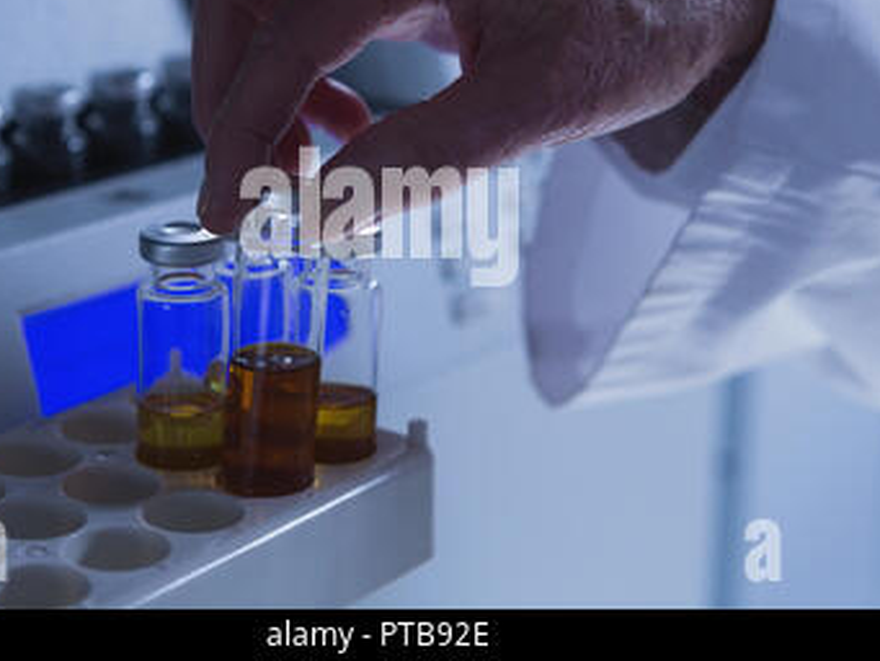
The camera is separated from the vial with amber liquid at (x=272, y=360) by 541 millimeters.
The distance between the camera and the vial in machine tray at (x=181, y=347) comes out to 564 millimeters.
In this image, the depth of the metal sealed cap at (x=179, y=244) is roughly 534 millimeters.
